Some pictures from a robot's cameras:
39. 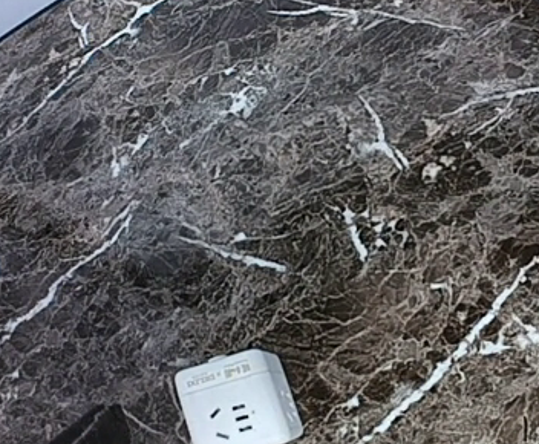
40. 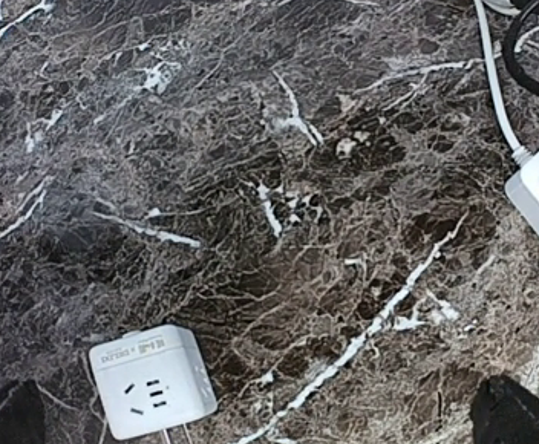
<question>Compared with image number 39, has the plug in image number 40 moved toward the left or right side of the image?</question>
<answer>left</answer>
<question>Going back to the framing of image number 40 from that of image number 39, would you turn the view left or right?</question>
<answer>right</answer>
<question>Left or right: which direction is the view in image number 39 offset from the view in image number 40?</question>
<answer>left</answer>
